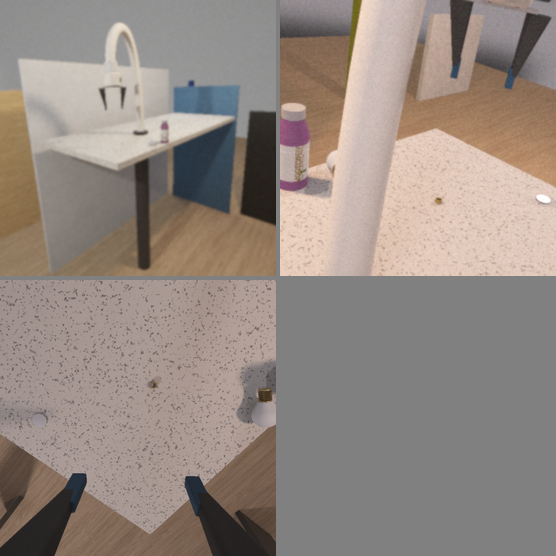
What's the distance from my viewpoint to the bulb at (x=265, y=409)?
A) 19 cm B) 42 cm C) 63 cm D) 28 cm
D)
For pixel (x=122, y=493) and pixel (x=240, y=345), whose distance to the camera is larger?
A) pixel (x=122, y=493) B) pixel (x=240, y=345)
A)
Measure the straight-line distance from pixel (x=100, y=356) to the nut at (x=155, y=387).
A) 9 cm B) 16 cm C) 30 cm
A)
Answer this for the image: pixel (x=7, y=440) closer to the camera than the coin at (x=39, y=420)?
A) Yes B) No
B)
